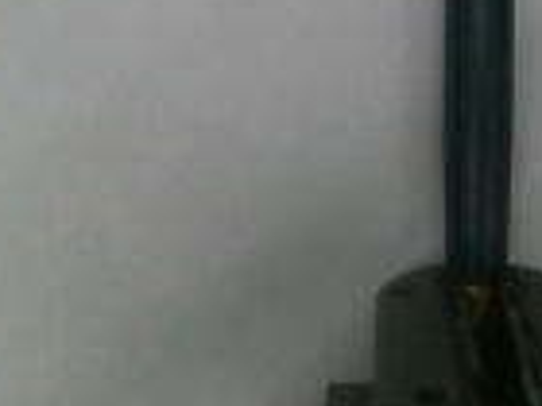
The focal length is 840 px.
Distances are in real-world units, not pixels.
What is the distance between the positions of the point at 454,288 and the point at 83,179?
0.045 metres

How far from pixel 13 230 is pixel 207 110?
1.04 inches

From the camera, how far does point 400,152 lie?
0.100 meters

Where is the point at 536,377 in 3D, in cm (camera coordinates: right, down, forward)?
(2.4, 1.6, 7.2)

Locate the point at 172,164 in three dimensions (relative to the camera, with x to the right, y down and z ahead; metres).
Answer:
(-0.011, -0.004, 0.101)

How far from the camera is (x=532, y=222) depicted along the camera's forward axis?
98 mm

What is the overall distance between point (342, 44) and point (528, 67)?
0.073 feet

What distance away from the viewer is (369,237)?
101 millimetres

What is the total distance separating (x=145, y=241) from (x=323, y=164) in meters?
0.023

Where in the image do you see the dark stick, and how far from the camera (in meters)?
(474,36), 0.087 meters

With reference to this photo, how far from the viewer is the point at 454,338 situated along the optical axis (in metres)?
0.077

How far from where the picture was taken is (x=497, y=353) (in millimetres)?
82

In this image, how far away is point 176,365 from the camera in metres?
0.104

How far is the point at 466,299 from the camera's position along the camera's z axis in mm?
84

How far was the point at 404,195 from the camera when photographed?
0.326ft
